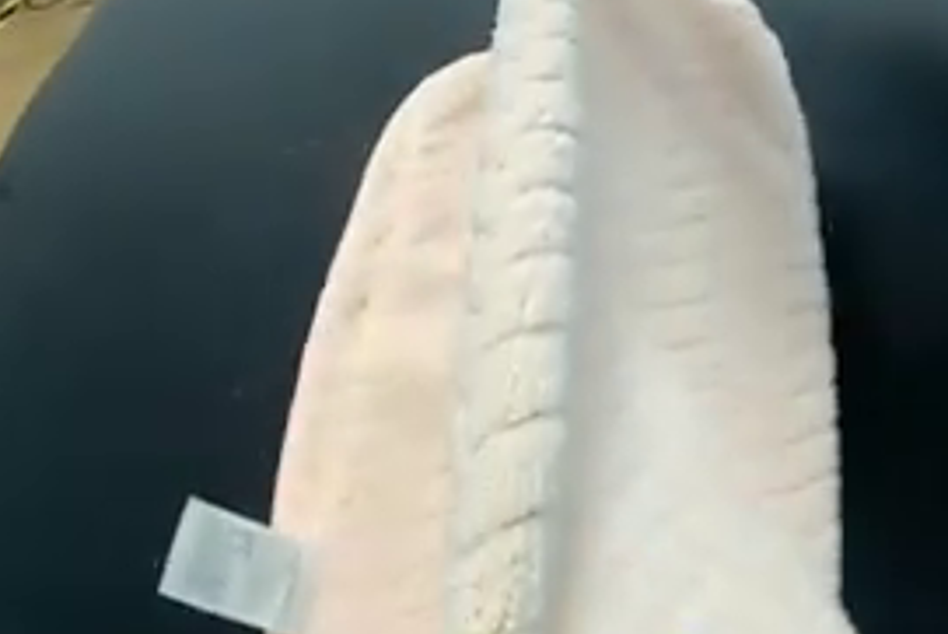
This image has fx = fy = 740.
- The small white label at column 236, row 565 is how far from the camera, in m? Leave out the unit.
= 0.236
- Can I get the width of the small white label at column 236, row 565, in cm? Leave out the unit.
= 3.4
